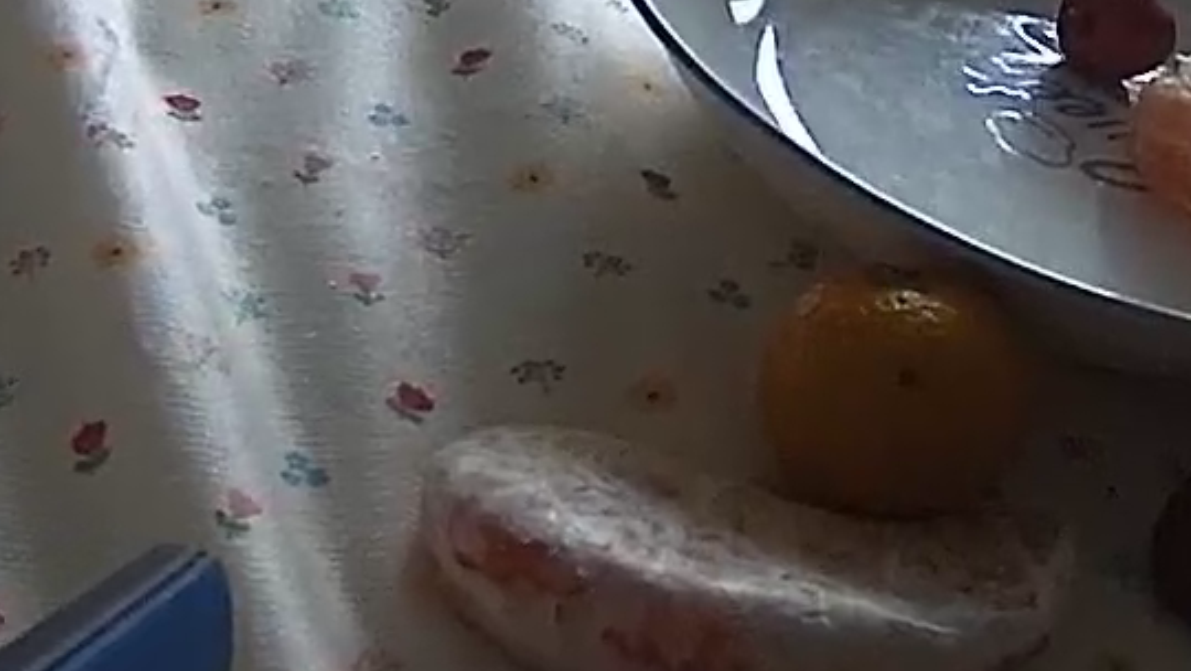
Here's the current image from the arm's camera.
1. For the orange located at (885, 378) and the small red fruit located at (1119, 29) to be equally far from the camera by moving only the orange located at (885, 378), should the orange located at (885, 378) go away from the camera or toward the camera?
Away from the camera.
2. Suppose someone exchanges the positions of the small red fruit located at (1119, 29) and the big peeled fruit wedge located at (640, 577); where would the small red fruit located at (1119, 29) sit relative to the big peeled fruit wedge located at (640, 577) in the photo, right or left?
Left.
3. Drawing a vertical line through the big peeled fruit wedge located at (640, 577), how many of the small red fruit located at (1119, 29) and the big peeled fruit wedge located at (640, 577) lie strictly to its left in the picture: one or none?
None.
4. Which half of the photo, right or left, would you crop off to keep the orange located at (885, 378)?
Left.
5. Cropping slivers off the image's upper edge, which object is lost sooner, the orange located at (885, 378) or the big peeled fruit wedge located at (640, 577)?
The orange.
